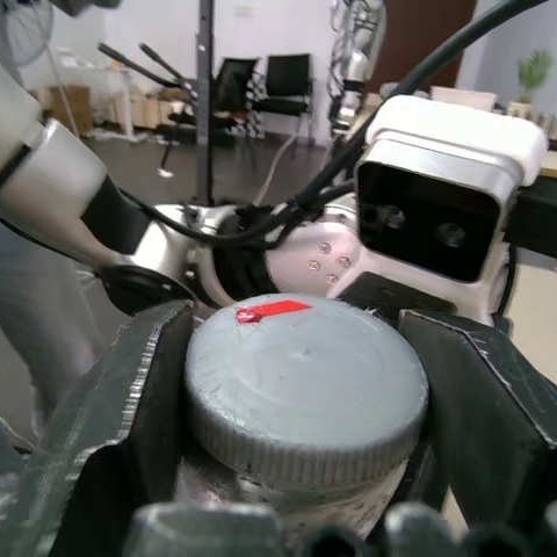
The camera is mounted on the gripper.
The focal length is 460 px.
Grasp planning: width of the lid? I'd put it at 1.6 in.
